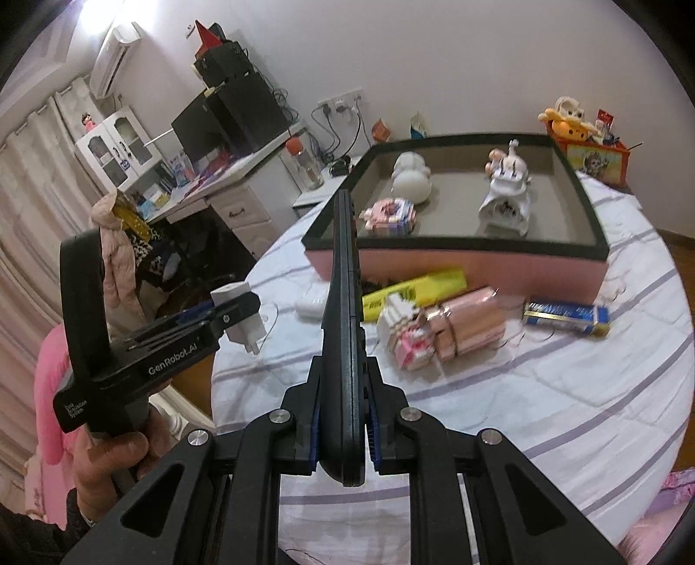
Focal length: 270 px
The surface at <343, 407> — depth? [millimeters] 76 millimetres
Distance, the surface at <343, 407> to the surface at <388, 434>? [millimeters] 16 millimetres
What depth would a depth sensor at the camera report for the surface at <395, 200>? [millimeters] 304 millimetres
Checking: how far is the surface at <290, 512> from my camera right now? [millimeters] 142 millimetres
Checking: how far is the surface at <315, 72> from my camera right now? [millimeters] 974 millimetres
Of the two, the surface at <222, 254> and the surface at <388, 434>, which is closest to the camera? the surface at <388, 434>
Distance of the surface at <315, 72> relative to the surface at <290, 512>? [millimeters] 1435 millimetres
